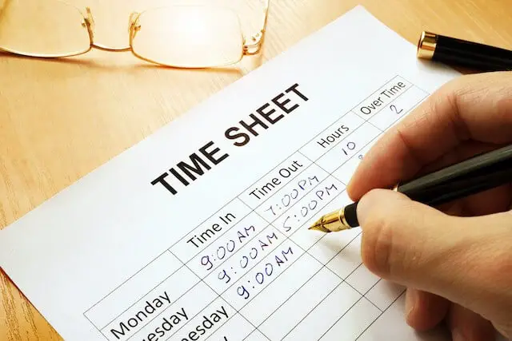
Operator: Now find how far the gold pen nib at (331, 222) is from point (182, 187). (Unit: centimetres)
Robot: 6.9
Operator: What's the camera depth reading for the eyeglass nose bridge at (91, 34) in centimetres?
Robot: 44.5
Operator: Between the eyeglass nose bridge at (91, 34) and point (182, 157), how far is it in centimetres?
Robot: 8.6
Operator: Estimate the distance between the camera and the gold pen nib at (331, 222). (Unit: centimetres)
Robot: 37.9
